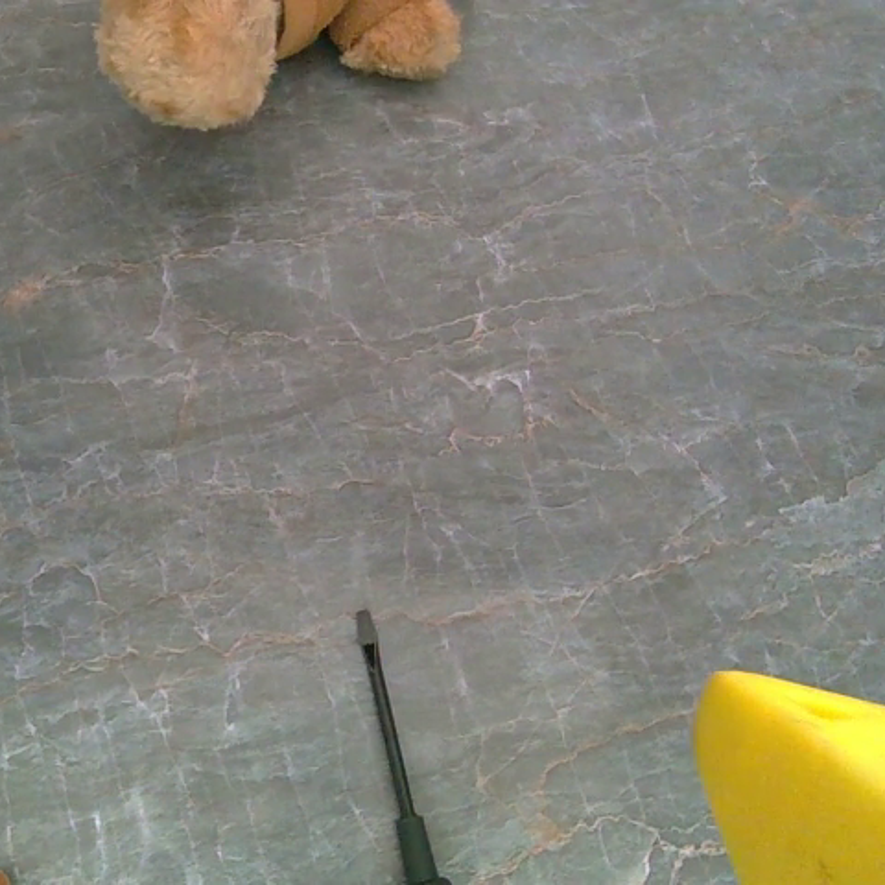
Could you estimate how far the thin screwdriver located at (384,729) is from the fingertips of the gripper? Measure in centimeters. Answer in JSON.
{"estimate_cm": 15.6}
